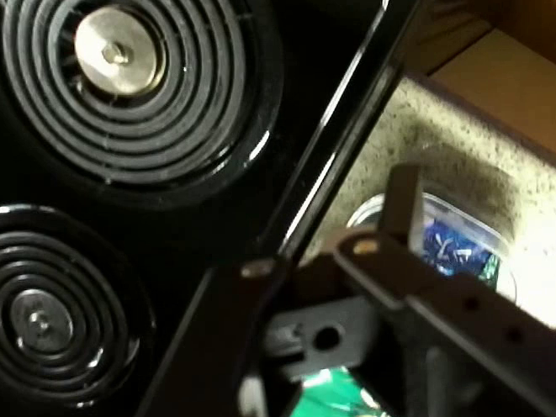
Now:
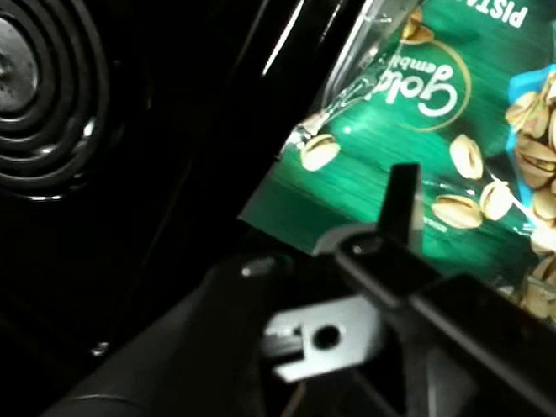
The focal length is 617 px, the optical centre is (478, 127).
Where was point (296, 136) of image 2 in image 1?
hidden
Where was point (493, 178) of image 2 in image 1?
hidden
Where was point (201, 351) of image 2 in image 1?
on the gripper
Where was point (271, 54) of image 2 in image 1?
hidden
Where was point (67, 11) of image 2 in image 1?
[96, 289]
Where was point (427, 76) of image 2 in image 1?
hidden
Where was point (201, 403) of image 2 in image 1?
on the gripper
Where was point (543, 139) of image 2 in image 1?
hidden
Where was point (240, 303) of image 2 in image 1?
on the gripper
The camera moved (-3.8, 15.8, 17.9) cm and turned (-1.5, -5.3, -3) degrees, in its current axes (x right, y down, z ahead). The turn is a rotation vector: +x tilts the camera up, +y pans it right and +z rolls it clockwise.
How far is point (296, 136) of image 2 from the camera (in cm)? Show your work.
Match in image 1: hidden, so can't triangulate
Depth by eye ≈ 27.9 cm
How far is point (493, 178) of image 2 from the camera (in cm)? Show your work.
Match in image 1: hidden, so can't triangulate
Depth by eye ≈ 25.5 cm
